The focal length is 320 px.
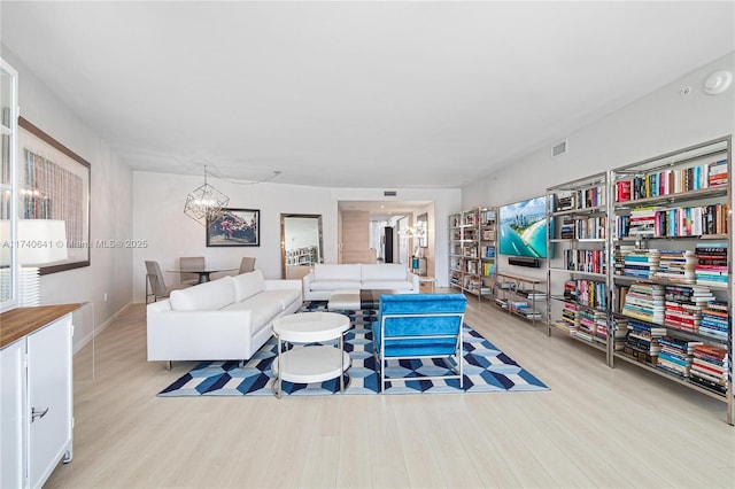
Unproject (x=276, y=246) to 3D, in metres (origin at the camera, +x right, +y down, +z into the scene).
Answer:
(-2.17, 0.04, 7.50)

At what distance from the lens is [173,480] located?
1657 mm

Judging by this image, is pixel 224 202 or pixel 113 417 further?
pixel 224 202

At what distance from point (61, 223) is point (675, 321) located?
455 centimetres

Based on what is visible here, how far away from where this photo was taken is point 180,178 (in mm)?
6504

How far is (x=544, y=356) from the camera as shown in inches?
133

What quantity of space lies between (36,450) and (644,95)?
199 inches

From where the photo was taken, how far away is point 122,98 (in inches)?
122

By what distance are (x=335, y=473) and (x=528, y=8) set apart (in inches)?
114

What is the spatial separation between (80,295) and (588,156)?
20.4ft

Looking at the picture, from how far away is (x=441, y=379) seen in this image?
2.87 metres

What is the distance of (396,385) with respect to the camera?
108 inches

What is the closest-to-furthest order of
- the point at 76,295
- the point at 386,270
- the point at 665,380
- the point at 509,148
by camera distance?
the point at 665,380
the point at 76,295
the point at 509,148
the point at 386,270

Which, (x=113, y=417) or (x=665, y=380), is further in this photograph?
(x=665, y=380)

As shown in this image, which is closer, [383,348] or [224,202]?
[383,348]

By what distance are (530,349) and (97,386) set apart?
4242 millimetres

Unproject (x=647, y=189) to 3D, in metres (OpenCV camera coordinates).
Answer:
(2.45, -0.48, 2.77)

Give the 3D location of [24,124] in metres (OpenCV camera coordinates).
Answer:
(-2.82, -0.99, 2.60)

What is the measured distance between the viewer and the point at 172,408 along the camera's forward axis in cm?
236

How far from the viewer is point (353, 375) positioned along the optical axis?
291cm

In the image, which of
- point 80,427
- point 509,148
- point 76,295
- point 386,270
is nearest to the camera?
point 80,427

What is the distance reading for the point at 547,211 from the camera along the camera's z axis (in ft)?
13.4

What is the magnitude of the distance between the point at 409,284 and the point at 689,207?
395 centimetres
